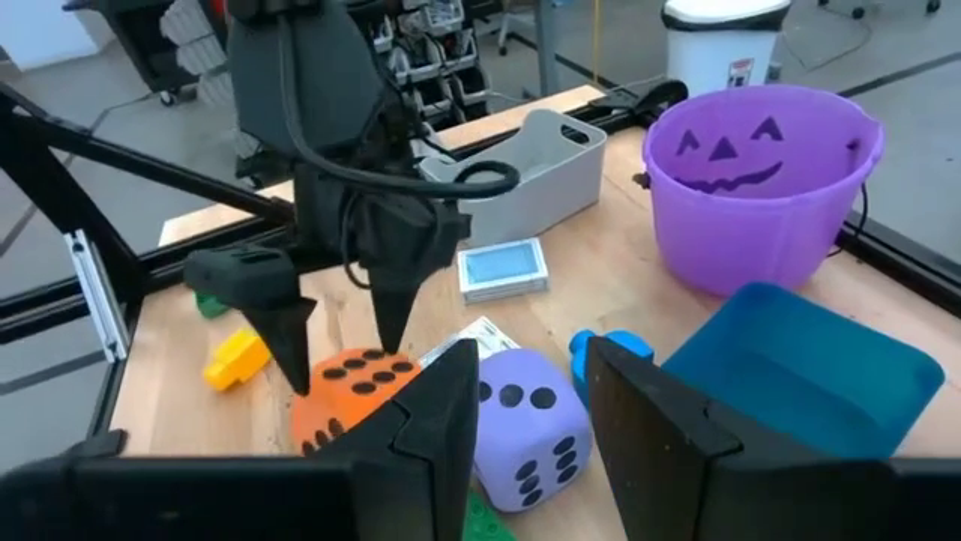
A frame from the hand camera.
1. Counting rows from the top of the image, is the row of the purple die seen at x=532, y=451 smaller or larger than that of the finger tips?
larger
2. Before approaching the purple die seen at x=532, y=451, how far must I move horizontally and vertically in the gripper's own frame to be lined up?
right: 1.9 centimeters and down: 15.0 centimeters
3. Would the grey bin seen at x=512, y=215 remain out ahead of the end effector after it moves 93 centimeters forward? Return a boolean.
false
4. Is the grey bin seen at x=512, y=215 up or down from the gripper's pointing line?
down
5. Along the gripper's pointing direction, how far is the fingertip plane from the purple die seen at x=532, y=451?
about 14.3 centimeters
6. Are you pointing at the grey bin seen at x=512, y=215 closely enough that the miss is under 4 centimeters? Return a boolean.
false
